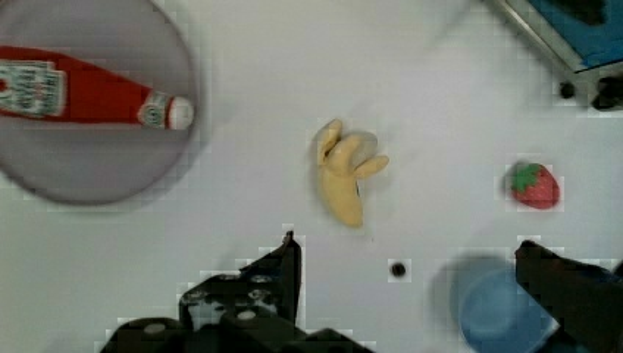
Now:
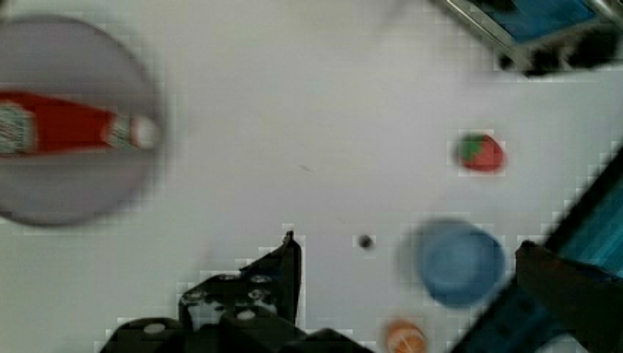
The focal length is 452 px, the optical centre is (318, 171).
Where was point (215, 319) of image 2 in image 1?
on the gripper
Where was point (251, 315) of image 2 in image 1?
on the gripper
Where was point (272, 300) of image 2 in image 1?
on the gripper
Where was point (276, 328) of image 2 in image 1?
on the gripper
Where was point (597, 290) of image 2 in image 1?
on the gripper
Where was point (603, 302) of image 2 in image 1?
on the gripper
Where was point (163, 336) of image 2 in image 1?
on the gripper
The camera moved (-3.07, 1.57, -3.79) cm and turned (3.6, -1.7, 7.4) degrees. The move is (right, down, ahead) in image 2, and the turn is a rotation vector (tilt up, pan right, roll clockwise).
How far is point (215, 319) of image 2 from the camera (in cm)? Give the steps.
Match in image 1: it moves with the camera, so can't triangulate
Estimated depth ~ 10.6 cm
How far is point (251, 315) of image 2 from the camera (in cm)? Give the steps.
Match in image 1: it moves with the camera, so can't triangulate
Estimated depth ~ 10.0 cm
